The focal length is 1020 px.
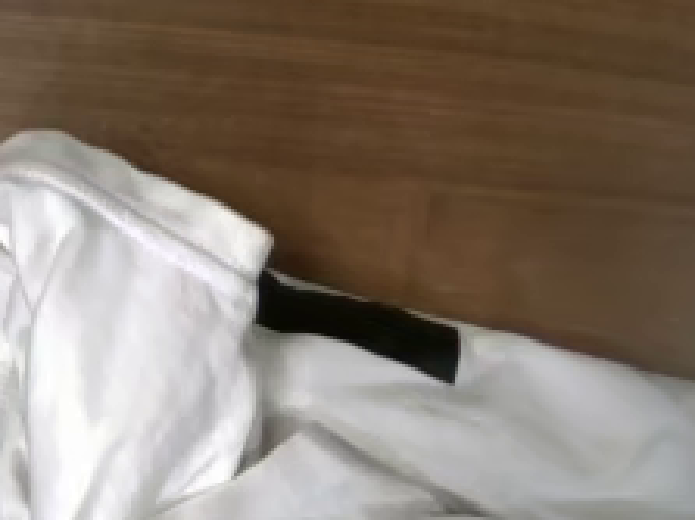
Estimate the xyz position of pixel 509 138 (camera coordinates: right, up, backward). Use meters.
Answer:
(0.056, 0.041, -0.353)

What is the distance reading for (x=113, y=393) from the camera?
0.289m

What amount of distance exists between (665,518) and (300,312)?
0.153 metres

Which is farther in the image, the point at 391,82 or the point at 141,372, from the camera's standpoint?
the point at 391,82

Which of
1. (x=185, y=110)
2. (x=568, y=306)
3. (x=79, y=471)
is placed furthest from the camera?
(x=568, y=306)

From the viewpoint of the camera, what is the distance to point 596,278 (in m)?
0.363

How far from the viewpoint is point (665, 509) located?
359 millimetres

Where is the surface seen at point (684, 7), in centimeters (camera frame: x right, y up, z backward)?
(11.8, 8.8, -36.2)

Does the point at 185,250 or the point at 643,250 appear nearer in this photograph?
the point at 185,250

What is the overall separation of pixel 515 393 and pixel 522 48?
0.118 m

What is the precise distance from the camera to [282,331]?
1.081ft

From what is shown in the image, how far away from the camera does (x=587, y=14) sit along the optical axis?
0.355 meters

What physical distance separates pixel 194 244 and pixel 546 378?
135 mm

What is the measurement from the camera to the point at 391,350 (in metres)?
0.338

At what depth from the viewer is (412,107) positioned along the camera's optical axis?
0.345m

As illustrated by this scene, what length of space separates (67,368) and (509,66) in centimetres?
17.8

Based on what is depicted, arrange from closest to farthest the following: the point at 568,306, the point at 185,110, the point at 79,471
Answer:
the point at 79,471 < the point at 185,110 < the point at 568,306

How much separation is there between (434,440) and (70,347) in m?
0.127

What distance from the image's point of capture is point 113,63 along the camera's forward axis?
32.5cm

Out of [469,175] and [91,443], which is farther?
[469,175]

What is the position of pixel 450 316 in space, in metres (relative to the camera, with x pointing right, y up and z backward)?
(0.036, -0.020, -0.353)

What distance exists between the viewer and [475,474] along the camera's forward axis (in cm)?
34.0
